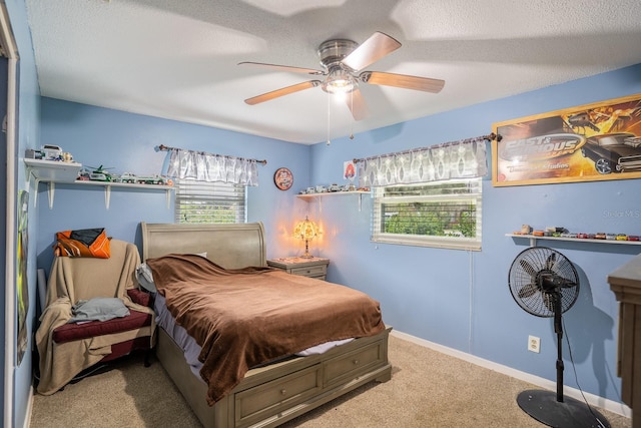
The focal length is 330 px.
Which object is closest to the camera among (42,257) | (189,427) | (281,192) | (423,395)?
(189,427)

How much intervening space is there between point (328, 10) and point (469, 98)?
5.99 ft

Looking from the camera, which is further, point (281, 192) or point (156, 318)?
point (281, 192)

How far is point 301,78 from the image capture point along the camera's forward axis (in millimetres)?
2596

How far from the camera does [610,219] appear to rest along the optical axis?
7.79ft

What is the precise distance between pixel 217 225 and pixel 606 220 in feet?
12.1

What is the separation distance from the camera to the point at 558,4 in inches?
65.6

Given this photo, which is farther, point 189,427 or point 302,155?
point 302,155

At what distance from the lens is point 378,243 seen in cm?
400

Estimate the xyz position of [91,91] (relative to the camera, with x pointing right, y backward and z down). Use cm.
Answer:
(-205, -293, -109)

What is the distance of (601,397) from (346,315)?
193 cm

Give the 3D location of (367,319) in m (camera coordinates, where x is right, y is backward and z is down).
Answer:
(0.37, -2.60, 0.83)

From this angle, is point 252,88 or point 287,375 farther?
point 252,88

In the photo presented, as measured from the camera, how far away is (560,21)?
180 cm

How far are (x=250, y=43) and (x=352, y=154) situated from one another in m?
2.45

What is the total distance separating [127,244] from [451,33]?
3354 mm

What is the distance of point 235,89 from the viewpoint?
2.84 m

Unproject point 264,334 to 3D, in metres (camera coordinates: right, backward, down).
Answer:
(-0.35, -2.05, 0.75)

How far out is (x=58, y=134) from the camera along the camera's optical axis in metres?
3.12

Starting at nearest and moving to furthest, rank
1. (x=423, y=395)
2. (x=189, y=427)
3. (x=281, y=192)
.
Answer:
(x=189, y=427)
(x=423, y=395)
(x=281, y=192)

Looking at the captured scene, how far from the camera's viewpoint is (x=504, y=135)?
292 centimetres

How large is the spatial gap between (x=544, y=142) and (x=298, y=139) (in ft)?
9.80

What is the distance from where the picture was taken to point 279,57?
225cm
